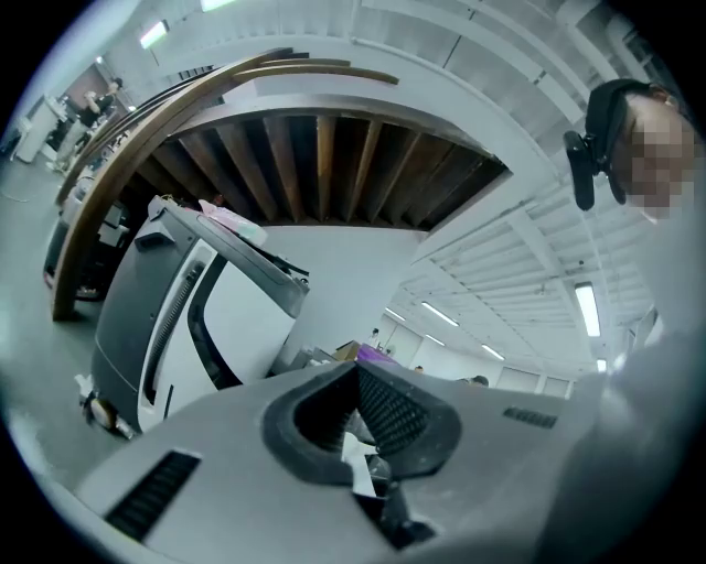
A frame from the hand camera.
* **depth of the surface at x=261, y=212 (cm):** 148
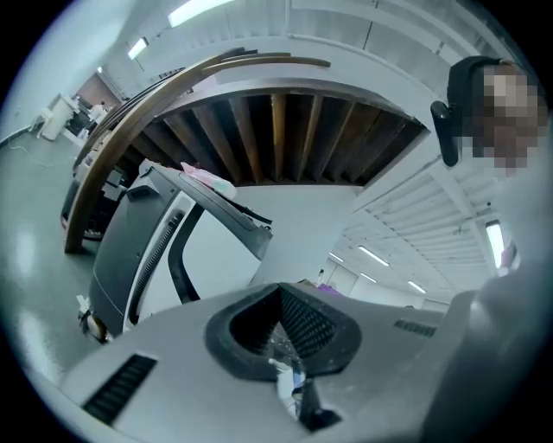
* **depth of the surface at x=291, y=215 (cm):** 171
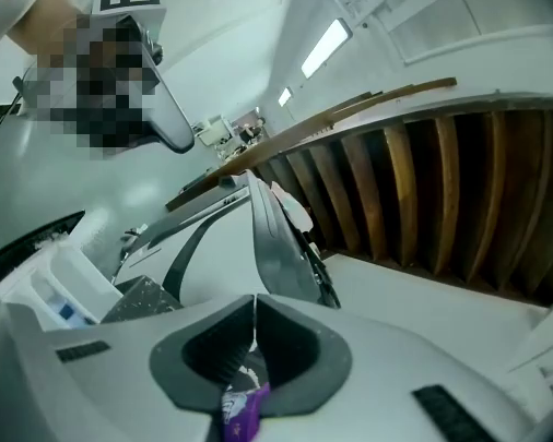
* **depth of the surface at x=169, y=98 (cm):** 10
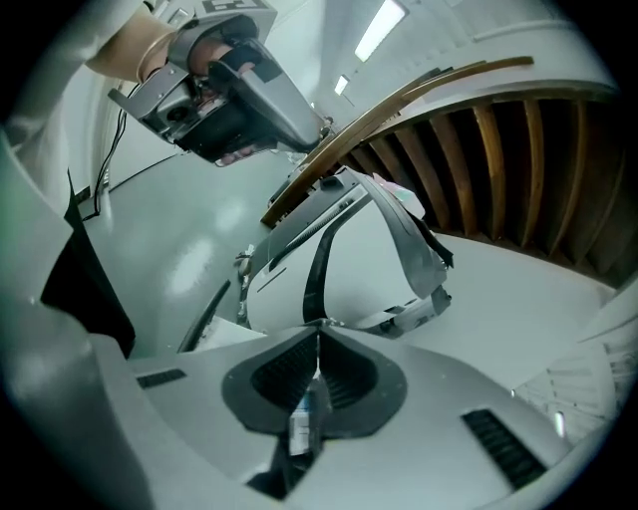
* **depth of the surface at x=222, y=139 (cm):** 10
